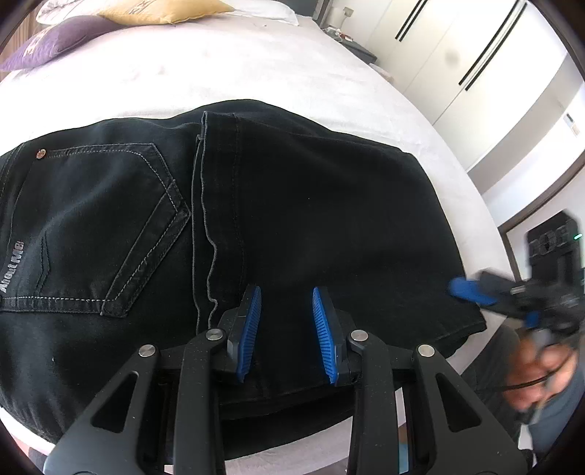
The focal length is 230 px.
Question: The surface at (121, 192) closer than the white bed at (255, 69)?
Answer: Yes

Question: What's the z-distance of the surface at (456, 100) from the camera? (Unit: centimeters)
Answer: 103.9 centimeters

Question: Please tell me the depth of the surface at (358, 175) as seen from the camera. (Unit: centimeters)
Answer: 20.0 centimeters

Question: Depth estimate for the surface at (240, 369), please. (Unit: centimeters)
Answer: 6.3 centimeters

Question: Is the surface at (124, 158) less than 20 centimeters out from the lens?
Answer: Yes

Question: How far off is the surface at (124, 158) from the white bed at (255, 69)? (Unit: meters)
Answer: 0.318 meters

